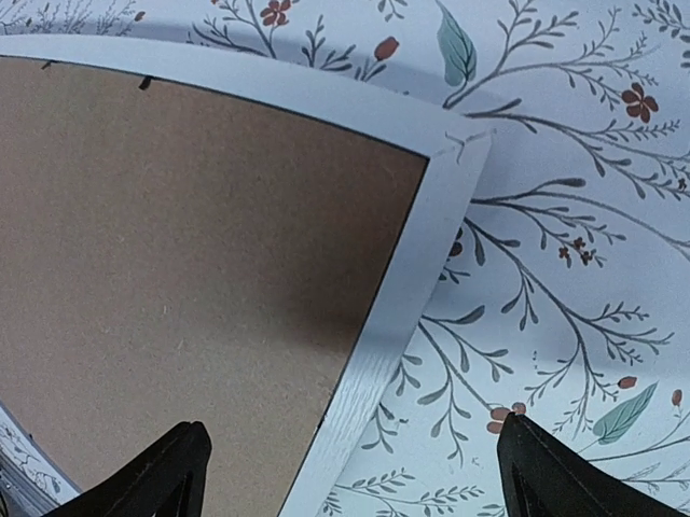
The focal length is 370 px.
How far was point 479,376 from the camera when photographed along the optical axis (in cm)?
12.2

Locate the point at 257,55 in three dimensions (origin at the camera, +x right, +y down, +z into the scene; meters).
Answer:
(-0.034, -0.077, 0.124)

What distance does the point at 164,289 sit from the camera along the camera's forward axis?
14.0 cm

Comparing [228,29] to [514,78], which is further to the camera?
[228,29]

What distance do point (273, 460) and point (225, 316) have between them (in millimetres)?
68

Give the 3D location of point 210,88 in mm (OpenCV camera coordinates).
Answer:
(-51, -62, 121)

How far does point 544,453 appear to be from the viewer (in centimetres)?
7.1

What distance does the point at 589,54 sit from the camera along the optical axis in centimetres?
9.4

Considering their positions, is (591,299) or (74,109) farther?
(74,109)

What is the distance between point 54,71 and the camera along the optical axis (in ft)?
0.477

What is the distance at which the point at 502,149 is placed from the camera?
108 mm

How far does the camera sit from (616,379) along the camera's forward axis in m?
0.108

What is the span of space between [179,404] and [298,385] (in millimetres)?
66

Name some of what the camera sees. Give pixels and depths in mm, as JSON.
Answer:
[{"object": "board", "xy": [194, 237], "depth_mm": 132}, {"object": "cloth", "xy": [561, 269], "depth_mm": 109}]

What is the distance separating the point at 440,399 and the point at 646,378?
0.085 m

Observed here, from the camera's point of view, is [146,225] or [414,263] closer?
[414,263]

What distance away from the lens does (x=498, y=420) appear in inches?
4.81
